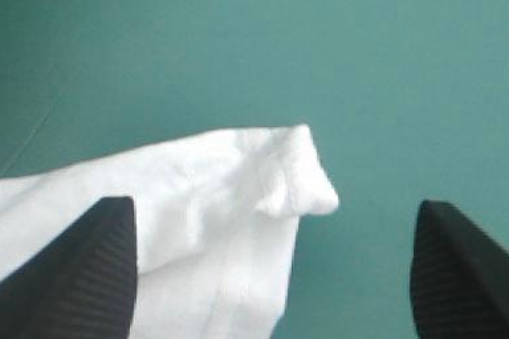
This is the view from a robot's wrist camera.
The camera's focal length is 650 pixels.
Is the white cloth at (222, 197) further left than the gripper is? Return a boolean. True
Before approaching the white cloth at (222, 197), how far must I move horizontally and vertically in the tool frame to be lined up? Left: 0.016 m, then down: 0.030 m.
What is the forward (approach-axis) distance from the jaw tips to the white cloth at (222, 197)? 0.066 m.
